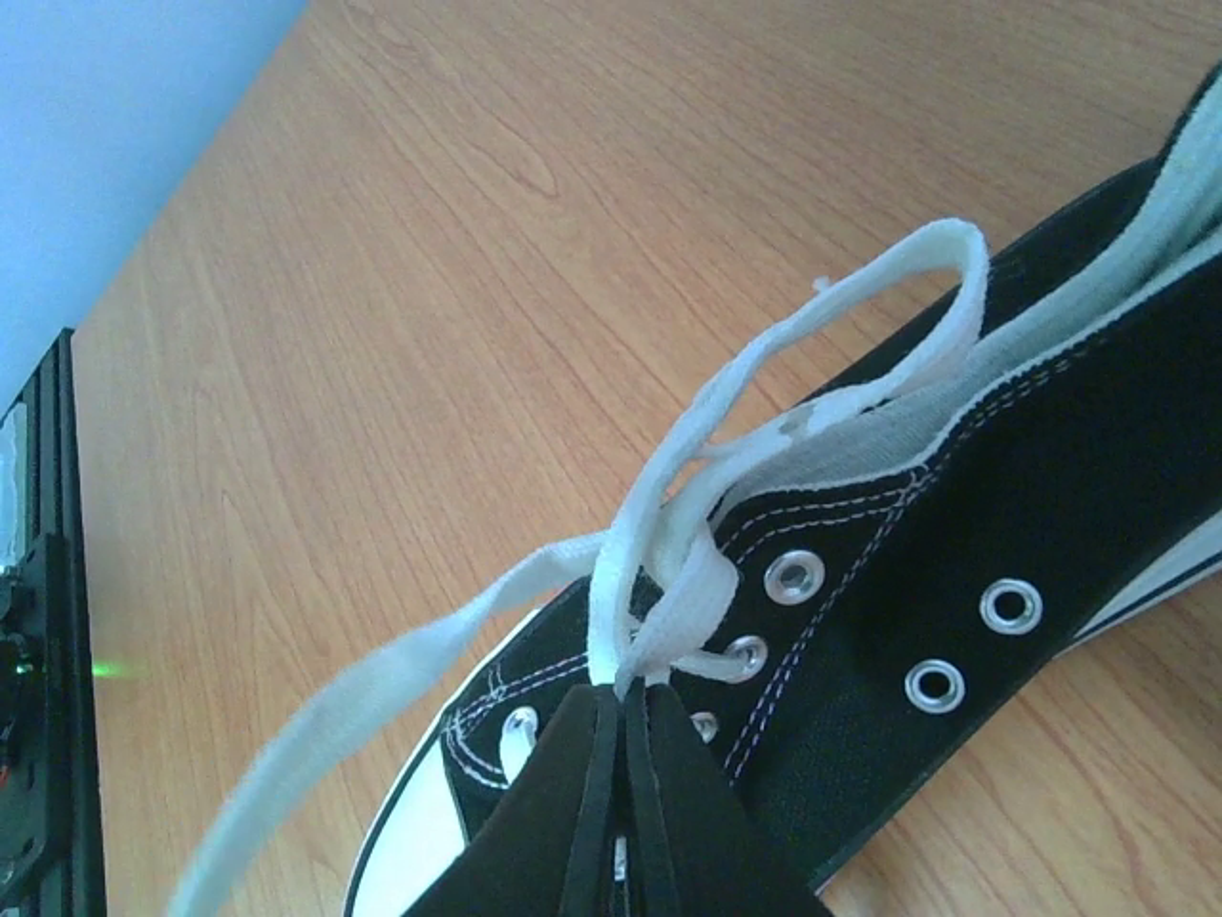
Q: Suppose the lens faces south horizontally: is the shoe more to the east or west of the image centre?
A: West.
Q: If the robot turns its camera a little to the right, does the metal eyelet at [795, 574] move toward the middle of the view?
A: Yes.
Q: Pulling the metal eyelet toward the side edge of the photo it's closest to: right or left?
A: Right.
